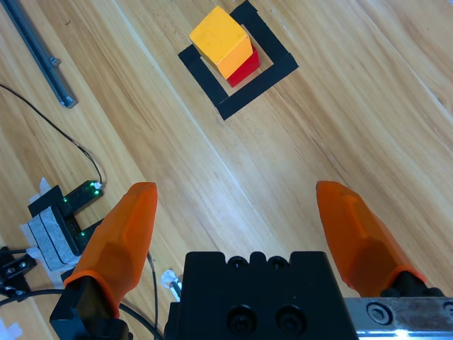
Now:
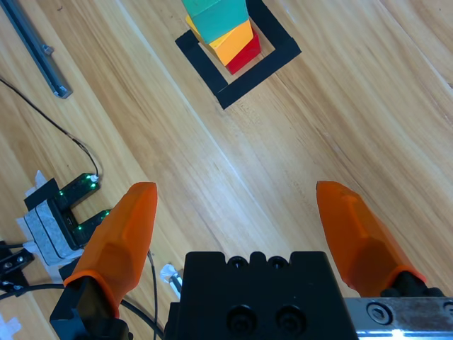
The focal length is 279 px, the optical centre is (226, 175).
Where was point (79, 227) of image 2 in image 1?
[82, 233]
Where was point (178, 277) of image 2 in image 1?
[178, 282]
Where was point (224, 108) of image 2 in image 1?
[224, 118]
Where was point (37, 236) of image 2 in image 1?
[41, 241]
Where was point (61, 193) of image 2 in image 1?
[65, 200]
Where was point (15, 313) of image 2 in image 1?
[16, 318]
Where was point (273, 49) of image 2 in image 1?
[271, 63]
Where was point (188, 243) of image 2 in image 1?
[189, 249]
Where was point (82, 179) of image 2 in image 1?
[86, 186]
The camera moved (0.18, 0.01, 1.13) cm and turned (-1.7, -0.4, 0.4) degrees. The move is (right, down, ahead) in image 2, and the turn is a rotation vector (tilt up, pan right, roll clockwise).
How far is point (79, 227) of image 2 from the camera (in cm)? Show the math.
Same point in image 1: (82, 233)
Lens distortion: small
Without the rotation = (82, 233) rotated by (1.7, 0.4, -0.4) degrees = (86, 225)
Shift in x = 86 − 79 = 7 px, too small to triangulate
Depth ≈ 33.1 cm
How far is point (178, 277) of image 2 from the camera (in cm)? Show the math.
Same point in image 1: (178, 282)
Lens distortion: small
Without the rotation = (178, 282) rotated by (1.7, 0.4, -0.4) degrees = (181, 273)
Shift in y = 273 − 277 = -4 px, too small to triangulate
Depth ≈ 31.2 cm
